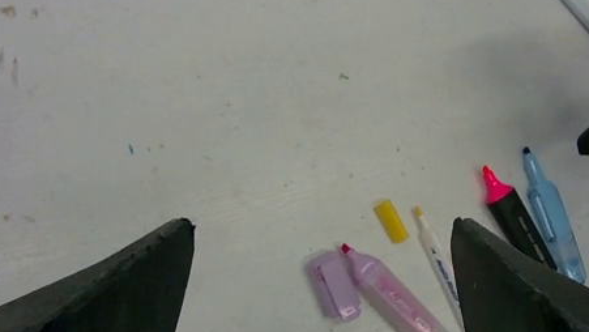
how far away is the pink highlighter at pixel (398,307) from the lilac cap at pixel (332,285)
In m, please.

~0.050 metres

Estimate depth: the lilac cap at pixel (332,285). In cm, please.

~32.7 centimetres

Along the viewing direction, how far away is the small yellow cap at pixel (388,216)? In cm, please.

~36.5 centimetres

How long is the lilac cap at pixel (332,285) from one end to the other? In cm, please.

~4.5 centimetres

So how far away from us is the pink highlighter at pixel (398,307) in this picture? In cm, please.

~34.1 centimetres

